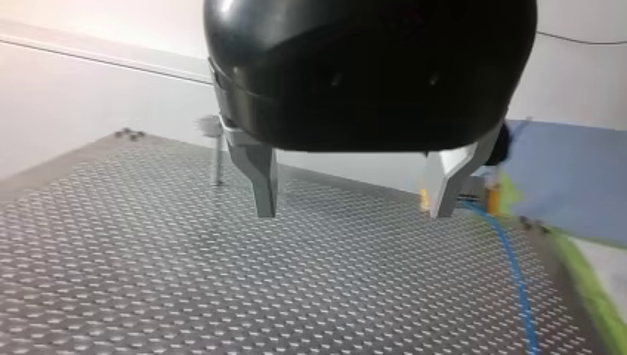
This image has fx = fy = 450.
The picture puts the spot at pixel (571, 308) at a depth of 57 cm.
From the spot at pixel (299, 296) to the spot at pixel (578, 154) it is 90 cm.
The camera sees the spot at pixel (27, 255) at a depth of 48 cm.
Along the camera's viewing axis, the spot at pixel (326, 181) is 84 cm out.
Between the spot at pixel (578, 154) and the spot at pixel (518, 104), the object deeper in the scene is the spot at pixel (518, 104).
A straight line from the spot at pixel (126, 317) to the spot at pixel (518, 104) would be 128 cm long.
